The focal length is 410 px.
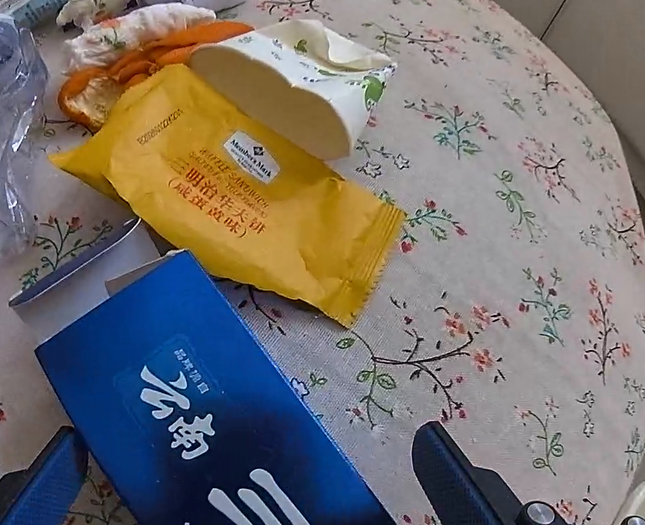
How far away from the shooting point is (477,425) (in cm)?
15.1

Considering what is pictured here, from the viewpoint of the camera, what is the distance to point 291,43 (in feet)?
0.642

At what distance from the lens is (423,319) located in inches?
6.50

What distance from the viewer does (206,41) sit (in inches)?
7.17

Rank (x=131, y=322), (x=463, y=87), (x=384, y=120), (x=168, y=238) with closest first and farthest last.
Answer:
(x=131, y=322) → (x=168, y=238) → (x=384, y=120) → (x=463, y=87)

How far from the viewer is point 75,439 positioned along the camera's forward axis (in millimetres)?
86

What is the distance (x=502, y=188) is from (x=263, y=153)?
13.6cm

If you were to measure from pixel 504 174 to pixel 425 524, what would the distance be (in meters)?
0.184

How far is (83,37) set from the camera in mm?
164

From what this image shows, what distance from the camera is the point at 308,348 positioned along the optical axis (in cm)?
14.9

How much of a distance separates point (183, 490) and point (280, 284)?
7.8 centimetres

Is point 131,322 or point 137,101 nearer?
point 131,322

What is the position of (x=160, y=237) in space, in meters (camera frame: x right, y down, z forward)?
(-0.057, -0.010, 0.137)

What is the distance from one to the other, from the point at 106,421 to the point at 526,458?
166 millimetres

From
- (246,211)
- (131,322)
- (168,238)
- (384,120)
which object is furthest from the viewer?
(384,120)

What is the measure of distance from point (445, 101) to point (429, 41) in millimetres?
64

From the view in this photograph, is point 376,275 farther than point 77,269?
Yes

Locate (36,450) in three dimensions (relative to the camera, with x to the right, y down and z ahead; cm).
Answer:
(-10.2, 6.7, 10.8)

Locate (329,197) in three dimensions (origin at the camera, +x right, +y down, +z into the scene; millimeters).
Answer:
(3, -27, 168)

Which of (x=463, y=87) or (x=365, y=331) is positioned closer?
(x=365, y=331)

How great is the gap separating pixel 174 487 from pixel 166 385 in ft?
0.088

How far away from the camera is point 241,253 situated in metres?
0.140

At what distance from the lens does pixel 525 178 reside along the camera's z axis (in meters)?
0.220
